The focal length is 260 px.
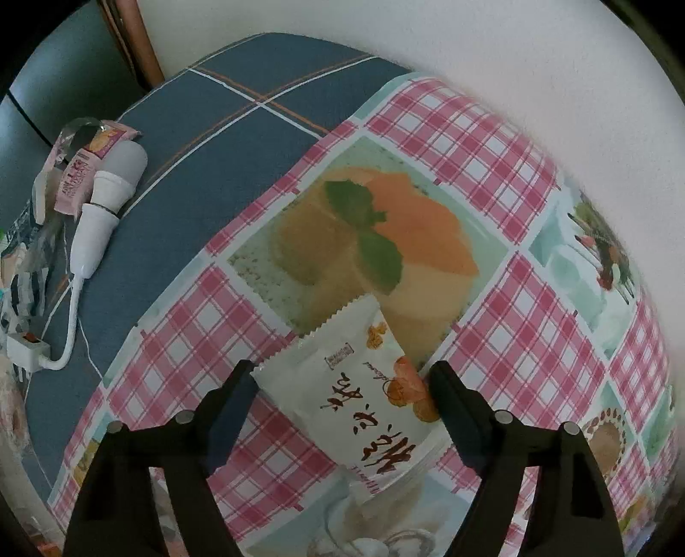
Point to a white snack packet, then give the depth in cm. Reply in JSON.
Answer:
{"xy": [364, 399], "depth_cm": 9.7}

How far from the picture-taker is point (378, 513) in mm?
95

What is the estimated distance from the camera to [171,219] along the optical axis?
13.7 centimetres

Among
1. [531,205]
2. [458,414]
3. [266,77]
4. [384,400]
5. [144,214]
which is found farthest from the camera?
[266,77]

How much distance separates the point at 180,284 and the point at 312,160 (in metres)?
0.105

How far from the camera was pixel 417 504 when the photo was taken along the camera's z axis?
97mm

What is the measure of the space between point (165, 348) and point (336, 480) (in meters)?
0.110

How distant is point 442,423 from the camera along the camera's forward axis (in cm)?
9.3

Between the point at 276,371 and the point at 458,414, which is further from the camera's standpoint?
the point at 276,371

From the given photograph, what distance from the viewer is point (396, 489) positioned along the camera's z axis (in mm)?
93

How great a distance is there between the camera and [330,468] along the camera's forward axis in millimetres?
103

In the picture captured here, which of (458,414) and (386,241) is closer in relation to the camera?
(458,414)

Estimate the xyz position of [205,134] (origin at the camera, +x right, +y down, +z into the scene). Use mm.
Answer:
(-105, -123, 156)

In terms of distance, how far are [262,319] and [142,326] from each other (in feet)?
0.255

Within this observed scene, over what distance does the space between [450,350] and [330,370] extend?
0.058 m

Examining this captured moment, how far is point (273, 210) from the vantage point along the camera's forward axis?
13.6 centimetres

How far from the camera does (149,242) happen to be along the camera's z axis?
0.435 ft

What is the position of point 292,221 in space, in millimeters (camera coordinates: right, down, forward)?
(-26, -38, 134)
